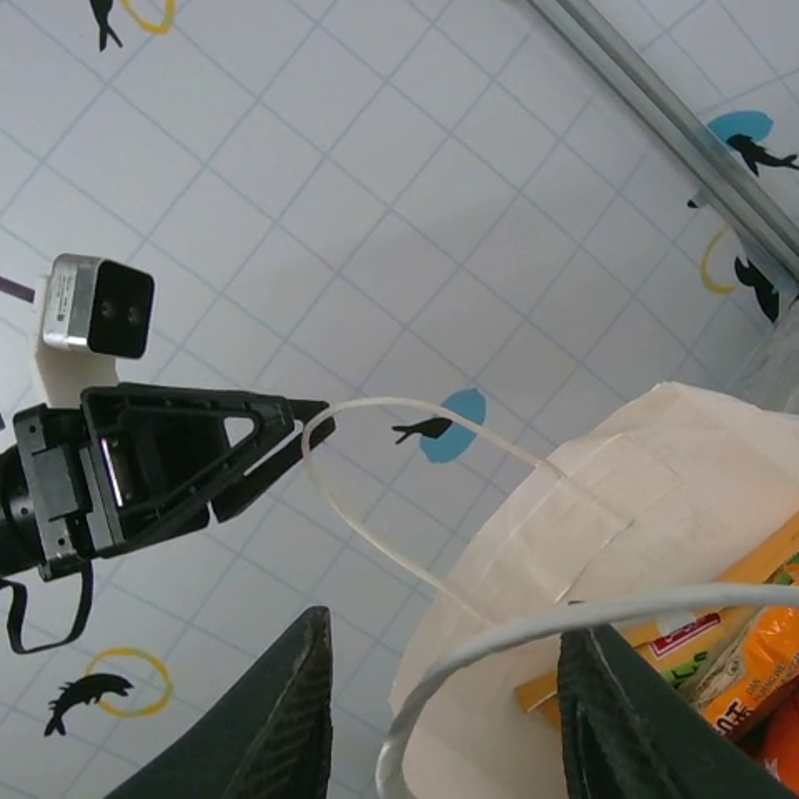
If air were blown at the paper bag @ 699,473 from the outside inward toward the photo's middle, which way would the paper bag @ 699,473 be pushed, right or left?
left
In a left-right mirrored copy of this photo, which side shows the paper bag @ 699,473, left or right?
left
